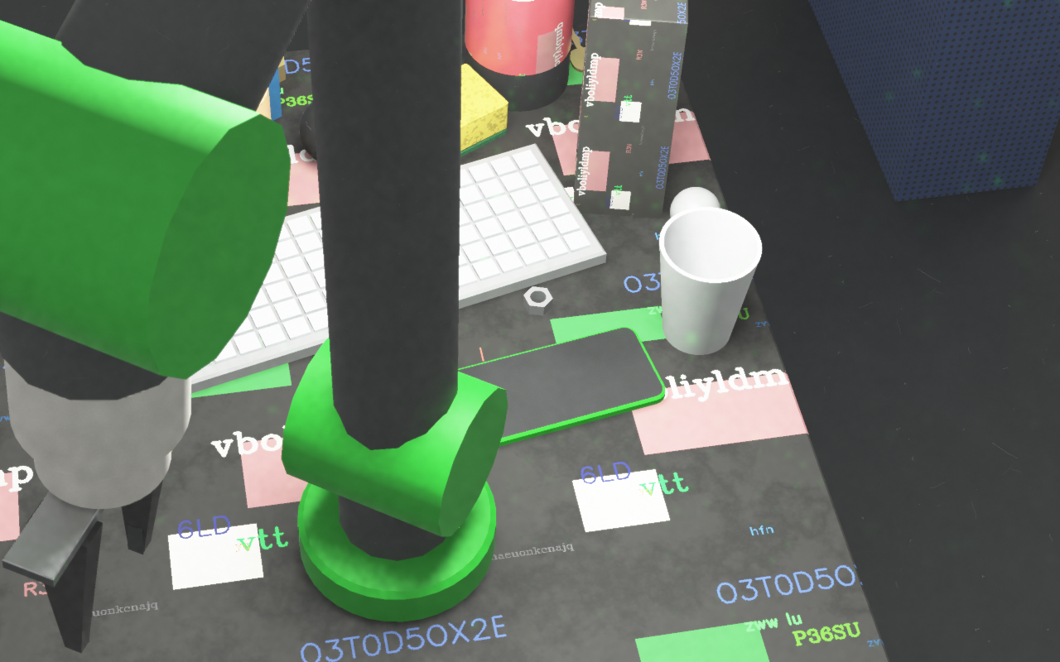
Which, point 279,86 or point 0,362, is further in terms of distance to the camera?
point 279,86

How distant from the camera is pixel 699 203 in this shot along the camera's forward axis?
1.528m

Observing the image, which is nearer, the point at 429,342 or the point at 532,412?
the point at 429,342

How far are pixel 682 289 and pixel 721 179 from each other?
1492 mm

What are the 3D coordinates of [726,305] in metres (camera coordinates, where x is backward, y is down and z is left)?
(-1.430, -0.018, -0.142)

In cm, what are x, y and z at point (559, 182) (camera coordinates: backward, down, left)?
(-157.0, -11.7, -2.3)

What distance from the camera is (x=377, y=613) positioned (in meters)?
1.309

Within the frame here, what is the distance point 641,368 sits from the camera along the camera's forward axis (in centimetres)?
145.8

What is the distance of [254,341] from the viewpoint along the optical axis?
1.448 m

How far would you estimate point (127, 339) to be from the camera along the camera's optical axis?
69.0 cm

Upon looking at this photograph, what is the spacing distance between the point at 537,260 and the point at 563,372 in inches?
4.11

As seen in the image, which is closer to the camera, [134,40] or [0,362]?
[134,40]

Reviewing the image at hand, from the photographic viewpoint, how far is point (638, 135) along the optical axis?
1499 mm

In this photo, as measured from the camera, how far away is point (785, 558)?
4.481ft

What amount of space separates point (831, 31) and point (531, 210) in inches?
64.05

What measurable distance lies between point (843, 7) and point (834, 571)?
5.823 feet

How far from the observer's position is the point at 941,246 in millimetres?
2823
